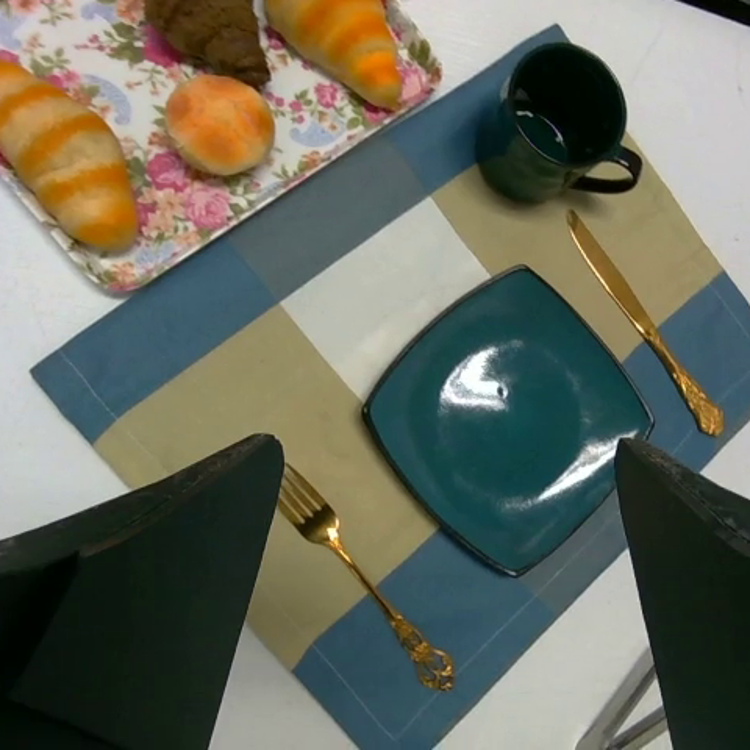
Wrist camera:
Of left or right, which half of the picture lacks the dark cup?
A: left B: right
A
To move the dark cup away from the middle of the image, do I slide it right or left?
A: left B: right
B
